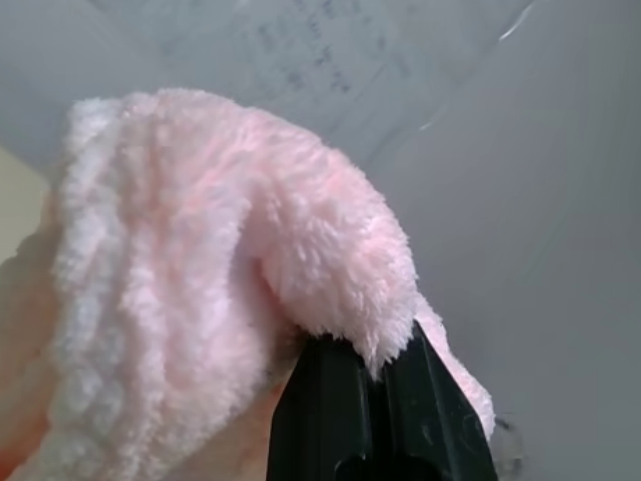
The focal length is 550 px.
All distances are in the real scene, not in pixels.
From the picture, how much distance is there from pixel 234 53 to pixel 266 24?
0.089 m

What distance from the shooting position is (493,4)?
1.188 meters

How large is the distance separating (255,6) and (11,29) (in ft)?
1.513

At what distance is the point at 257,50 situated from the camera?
1.157m

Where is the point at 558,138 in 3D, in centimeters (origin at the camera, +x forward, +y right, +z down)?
(129.7, 55.4, -23.6)

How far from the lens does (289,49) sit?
116.6 cm

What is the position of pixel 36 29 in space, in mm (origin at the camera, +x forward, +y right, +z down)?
(1011, -525, -389)

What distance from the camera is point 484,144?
1280mm

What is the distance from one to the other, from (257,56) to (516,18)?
0.565 metres

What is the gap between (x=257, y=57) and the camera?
3.807 ft

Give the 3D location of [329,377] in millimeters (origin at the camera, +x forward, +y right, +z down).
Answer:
(89, 1, 22)

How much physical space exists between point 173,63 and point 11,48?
297 millimetres

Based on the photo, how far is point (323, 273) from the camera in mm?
98

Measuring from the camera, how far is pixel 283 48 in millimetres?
1163

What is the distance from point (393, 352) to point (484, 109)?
4.125 feet

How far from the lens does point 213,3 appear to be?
1.116m

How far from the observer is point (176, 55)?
1134 mm
